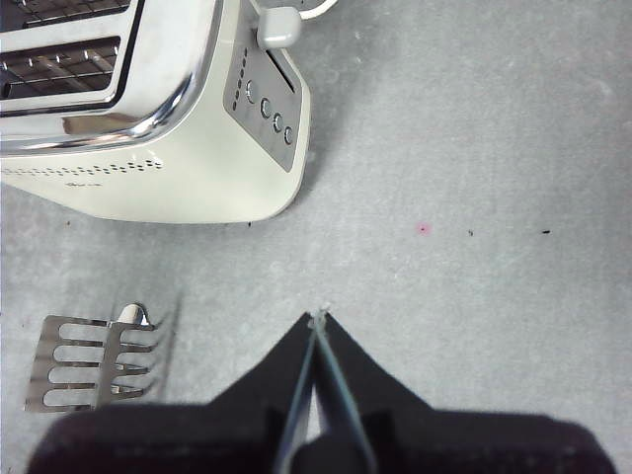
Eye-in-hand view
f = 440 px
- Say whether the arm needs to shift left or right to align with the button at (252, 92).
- Left.
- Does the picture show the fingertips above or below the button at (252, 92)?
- Below.
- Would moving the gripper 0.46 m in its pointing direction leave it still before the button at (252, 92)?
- No.
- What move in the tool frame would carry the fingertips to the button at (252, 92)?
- Left 0.046 m / up 0.054 m / forward 0.191 m.
